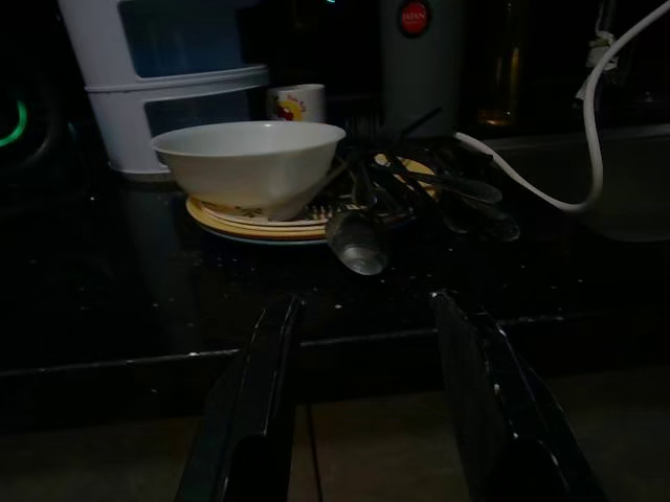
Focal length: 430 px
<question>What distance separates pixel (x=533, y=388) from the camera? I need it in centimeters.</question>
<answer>~7.2 cm.</answer>
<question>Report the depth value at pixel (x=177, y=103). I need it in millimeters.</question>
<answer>~479 mm.</answer>
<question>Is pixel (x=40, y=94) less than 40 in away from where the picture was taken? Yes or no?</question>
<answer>Yes.</answer>
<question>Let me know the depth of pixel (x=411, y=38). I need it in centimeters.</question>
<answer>~54.8 cm.</answer>
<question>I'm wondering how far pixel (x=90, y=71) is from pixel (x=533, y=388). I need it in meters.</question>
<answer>~0.556 m.</answer>
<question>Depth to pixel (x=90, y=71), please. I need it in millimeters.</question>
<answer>~474 mm.</answer>
